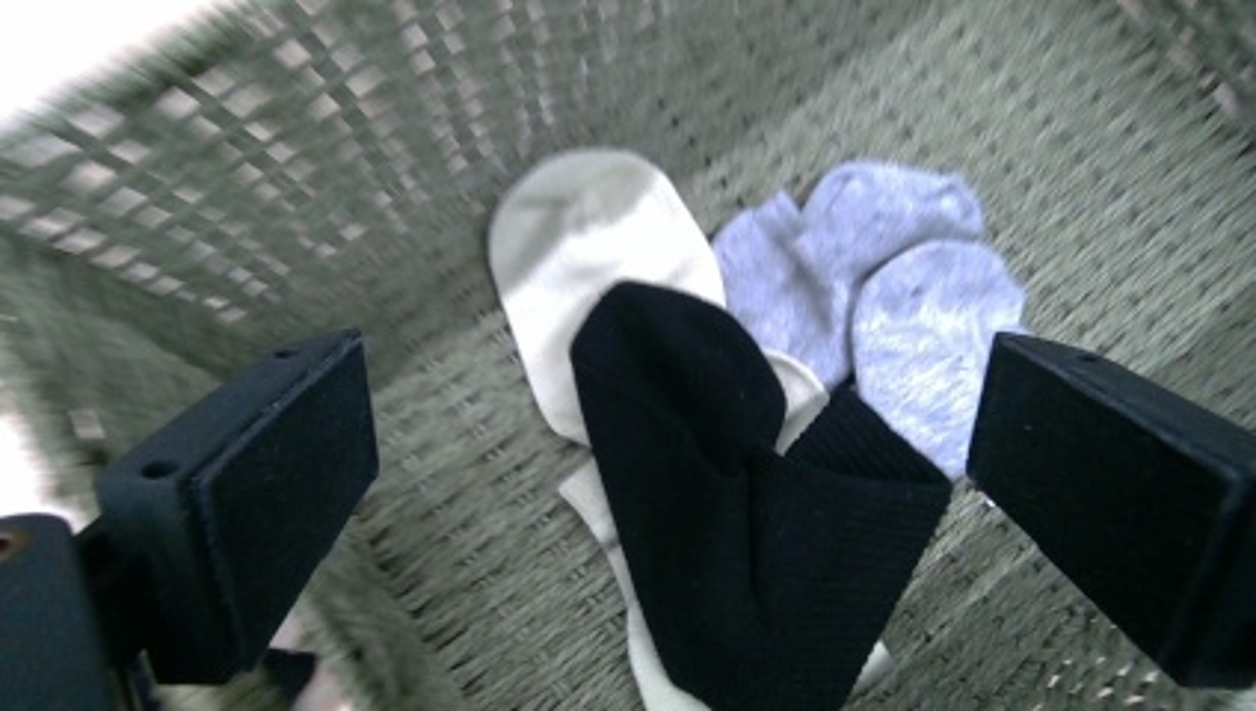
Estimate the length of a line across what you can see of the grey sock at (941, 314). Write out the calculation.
Actual size: about 6.8 cm
Edge pixels: (892, 425), (973, 244)
Apparent size = sqrt((973 - 892)^2 + (425 - 244)^2) = 198 px
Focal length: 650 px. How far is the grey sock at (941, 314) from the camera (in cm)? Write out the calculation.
Distance from the camera = focal length * actual size / apparent size = 650 * 6.8 / 198 = 22.3 cm
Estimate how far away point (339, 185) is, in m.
0.194
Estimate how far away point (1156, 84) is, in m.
0.267
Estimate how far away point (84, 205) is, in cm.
14.5
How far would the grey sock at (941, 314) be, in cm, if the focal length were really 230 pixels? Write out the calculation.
Distance from the camera = focal length * actual size / apparent size = 230 * 6.8 / 198 = 7.9 cm
